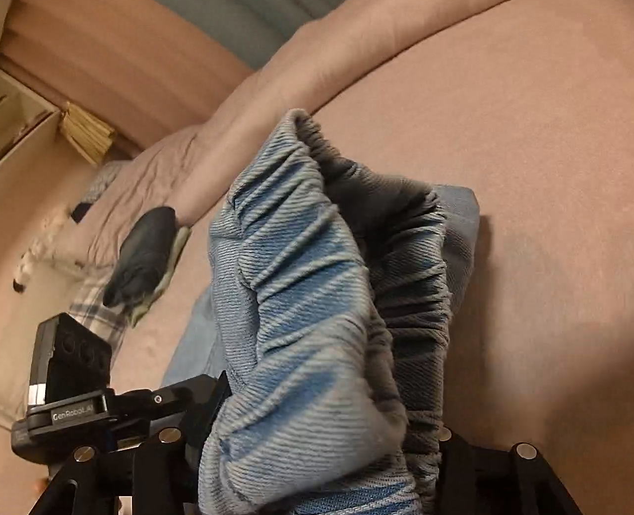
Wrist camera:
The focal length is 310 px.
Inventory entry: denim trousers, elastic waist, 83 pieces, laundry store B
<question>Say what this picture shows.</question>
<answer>It shows a black gripper at a piece of denim clothing above a bed with pinkish covers.</answer>
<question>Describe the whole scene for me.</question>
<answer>A black gripper is at the bottom of the view, with a piece of blue denim clothing that has a gathered elastic edge between its sides. Behind it is a bed covered in pinkish bedding, with a dark rolled-up item and some plaid fabric off to the left. A pale shelf or cabinet edge is visible in the upper left.</answer>
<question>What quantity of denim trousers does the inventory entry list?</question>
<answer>83 pieces</answer>
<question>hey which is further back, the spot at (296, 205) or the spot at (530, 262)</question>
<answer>the spot at (530, 262)</answer>
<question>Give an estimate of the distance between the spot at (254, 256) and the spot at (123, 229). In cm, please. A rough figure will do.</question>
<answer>105 centimetres</answer>
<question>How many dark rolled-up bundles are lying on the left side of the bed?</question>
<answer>There is one dark rolled-up bundle.</answer>
